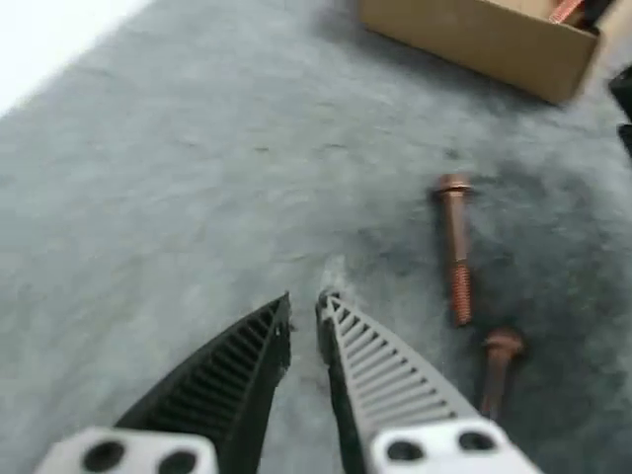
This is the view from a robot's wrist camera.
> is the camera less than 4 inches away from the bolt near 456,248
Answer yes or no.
no
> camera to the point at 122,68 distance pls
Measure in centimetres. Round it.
35 centimetres
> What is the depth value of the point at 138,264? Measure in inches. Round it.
11 inches
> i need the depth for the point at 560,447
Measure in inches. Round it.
7 inches
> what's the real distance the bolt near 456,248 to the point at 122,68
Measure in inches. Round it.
11 inches
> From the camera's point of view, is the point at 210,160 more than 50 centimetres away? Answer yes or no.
no
